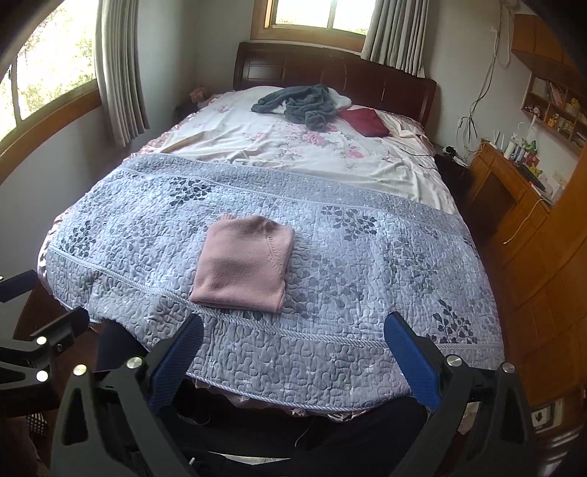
What's the distance from my viewpoint to pixel <226, 196>, in centimeters? Answer: 77.0 cm
Which one is more distant from the lens: pixel <190, 94> or pixel <298, 321>? Answer: Pixel <190, 94>
is the camera less than 30 cm away from pixel <146, 221>
Write 1 for yes and 0 for no. Answer: 0
